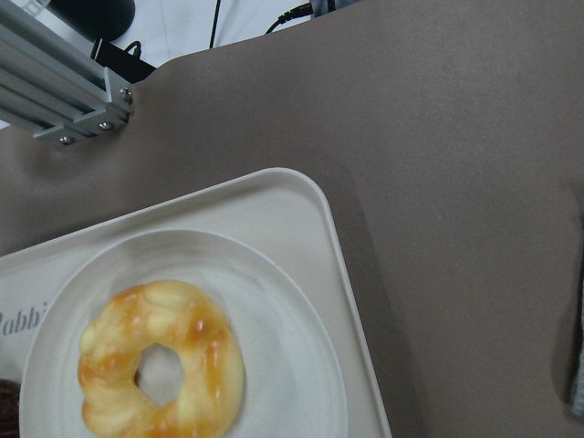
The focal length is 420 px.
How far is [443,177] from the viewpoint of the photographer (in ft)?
0.808

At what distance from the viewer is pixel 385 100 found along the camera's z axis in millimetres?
263

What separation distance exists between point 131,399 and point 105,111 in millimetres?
191

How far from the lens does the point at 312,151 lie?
271mm

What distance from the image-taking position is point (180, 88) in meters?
0.307

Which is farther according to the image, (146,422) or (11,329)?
(11,329)

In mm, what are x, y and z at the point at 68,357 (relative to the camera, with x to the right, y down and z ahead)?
(-149, 93, 279)

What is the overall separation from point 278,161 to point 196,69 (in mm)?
97

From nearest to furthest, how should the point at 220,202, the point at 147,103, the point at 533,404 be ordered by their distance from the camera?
1. the point at 533,404
2. the point at 220,202
3. the point at 147,103

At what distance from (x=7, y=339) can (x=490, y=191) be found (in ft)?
1.145

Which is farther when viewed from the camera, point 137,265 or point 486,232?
point 137,265

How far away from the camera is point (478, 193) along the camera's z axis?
24.0 centimetres

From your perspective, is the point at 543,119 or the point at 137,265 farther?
the point at 137,265

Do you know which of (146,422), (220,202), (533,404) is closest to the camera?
(533,404)

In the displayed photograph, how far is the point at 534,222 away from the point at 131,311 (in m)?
0.234

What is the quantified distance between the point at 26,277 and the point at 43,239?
1.21 inches

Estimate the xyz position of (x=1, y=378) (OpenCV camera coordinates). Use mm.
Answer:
(-213, 117, 306)

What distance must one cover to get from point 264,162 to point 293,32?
93 millimetres

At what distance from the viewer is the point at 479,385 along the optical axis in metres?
0.224

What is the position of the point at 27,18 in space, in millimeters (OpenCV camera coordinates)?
(-154, -115, 243)

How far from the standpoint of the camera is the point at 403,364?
0.236 m

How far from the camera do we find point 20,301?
0.315 metres

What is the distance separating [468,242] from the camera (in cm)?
23.7
